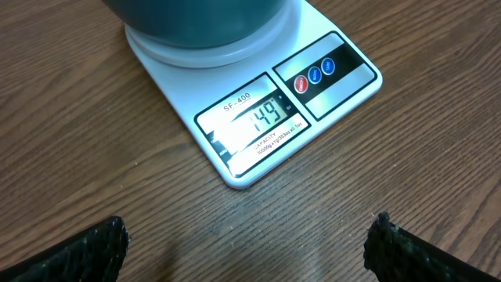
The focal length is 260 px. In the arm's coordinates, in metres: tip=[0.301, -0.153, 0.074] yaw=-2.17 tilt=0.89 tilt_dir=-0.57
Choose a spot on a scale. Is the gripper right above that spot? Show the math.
Scale: at (258, 117)
Spot straight below the gripper: (253, 243)
Error right in the picture: about 0.004 m
Error up in the picture: about 0.085 m
Picture right, in the arm's axes = (cos(yaw), sin(yaw)) = (cos(-2.17), sin(-2.17)) = (-0.564, -0.826)
Picture up, in the arm's axes = (-sin(yaw), cos(yaw)) = (0.826, -0.564)
Move = error right * picture right + error up * picture up = 0.004 * (-0.564, -0.826) + 0.085 * (0.826, -0.564) = (0.068, -0.051) m
Target = tip + move = (0.301, -0.153) + (0.068, -0.051) = (0.369, -0.204) m
Distance to move = sqrt(0.068^2 + (-0.051)^2) = 0.085 m
Lined up (within 0.02 m)? 0.085 >= 0.02, so no
